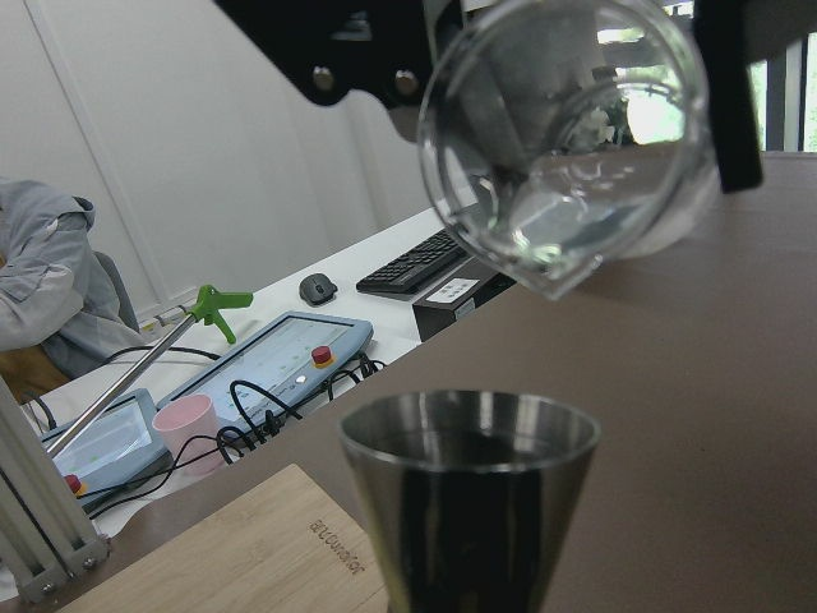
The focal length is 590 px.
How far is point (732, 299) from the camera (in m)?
0.65
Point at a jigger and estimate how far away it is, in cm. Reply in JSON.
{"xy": [467, 512], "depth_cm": 9.4}
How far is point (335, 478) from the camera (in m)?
0.53
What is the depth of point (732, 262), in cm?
72.5
